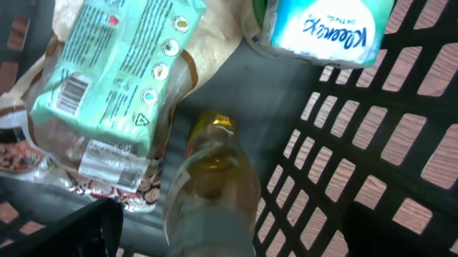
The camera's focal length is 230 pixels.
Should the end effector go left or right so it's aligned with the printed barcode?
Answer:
left
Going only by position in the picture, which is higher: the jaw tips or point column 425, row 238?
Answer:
the jaw tips
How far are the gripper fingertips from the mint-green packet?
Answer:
12.9 centimetres
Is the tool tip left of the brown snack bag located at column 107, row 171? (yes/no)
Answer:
no
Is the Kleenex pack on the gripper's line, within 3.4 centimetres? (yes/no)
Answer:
no
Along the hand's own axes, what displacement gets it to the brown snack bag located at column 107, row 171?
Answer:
left 10.1 centimetres, down 4.5 centimetres, forward 8.7 centimetres
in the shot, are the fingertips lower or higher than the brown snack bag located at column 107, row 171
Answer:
lower
